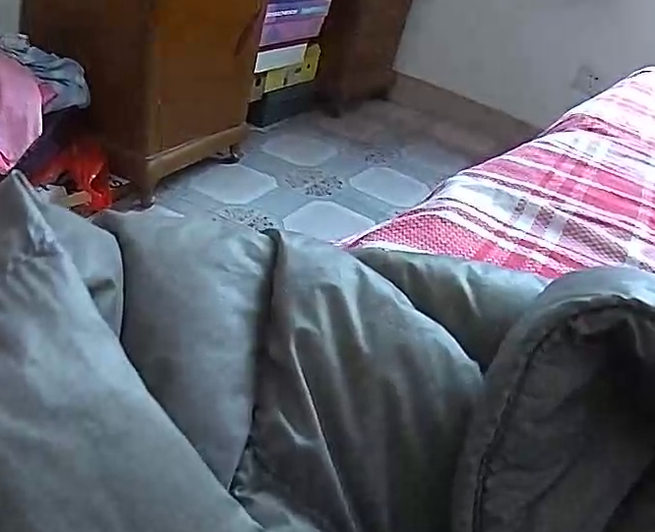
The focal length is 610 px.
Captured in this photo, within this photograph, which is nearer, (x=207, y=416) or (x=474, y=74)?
(x=207, y=416)

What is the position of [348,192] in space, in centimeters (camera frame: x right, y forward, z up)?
(4.7, 149.2, 18.0)

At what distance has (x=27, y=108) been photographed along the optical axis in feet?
3.502

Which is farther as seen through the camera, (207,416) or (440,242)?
(440,242)

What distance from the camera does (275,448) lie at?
0.108 m

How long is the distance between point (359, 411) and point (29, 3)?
1563mm

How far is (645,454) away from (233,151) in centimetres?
148.9

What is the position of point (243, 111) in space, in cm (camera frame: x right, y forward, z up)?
(-21.4, 147.0, 38.5)

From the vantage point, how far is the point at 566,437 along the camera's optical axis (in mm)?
96

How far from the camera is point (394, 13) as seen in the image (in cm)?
184.4

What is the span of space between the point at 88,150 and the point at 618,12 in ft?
4.879

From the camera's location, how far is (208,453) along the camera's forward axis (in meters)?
0.104

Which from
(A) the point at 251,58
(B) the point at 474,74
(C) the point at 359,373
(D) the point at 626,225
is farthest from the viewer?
(B) the point at 474,74

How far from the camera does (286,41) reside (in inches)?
60.95

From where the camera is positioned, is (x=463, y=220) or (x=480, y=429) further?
(x=463, y=220)

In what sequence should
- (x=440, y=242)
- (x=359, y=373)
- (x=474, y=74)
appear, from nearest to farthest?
1. (x=359, y=373)
2. (x=440, y=242)
3. (x=474, y=74)

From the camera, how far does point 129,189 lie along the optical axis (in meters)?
1.313

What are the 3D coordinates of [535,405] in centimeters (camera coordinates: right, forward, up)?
(3.4, 9.4, -2.2)

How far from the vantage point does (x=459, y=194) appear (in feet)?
0.875

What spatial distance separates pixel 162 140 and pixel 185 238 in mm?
1235

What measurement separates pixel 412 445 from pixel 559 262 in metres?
0.149

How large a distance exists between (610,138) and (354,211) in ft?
3.321

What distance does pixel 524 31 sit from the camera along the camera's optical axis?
179.1 centimetres
